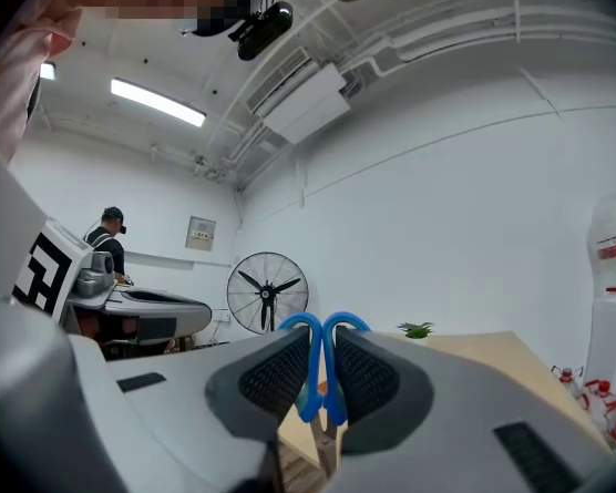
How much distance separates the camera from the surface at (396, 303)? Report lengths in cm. 100.5 cm
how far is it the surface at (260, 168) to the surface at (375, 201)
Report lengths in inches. 80.7 in
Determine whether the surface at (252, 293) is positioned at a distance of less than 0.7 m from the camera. No
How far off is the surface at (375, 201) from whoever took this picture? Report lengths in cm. 123.8 cm
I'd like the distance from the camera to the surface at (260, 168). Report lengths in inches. 100.3 in
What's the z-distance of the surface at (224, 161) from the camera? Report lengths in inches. 93.5 in
